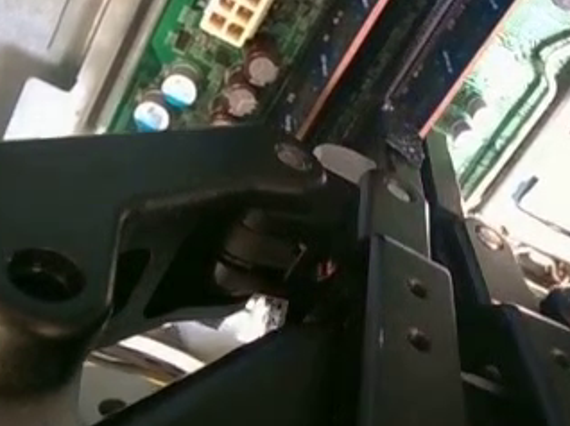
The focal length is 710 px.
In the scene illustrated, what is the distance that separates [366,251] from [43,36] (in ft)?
0.41

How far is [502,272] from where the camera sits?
115mm

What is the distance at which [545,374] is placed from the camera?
8.5 cm

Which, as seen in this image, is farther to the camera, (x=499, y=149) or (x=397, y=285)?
(x=499, y=149)

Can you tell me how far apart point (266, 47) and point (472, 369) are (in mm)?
90

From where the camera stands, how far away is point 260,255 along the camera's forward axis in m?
0.11

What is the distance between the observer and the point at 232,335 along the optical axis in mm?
228

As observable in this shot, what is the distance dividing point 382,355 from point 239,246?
3.6 centimetres

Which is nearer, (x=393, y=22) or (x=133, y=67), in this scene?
(x=393, y=22)

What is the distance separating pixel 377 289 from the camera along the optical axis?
88mm

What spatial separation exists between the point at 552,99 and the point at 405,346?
0.12 meters

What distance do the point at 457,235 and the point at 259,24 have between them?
0.07m

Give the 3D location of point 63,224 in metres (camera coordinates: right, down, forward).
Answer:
(-0.023, 0.001, 0.079)

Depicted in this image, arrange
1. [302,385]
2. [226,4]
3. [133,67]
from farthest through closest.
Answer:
[133,67] → [226,4] → [302,385]

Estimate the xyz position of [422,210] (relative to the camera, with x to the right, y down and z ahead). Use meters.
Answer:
(0.024, 0.000, 0.121)

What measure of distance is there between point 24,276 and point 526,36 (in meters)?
0.13

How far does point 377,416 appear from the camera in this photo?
2.70 inches

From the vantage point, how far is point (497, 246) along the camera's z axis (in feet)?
0.41

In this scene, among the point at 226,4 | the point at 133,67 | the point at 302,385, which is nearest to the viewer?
the point at 302,385

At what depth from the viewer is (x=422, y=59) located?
0.523ft

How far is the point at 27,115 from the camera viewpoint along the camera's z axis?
184 mm

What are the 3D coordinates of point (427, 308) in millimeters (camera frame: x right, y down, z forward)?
(18, 12, 89)

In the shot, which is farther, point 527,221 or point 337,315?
point 527,221
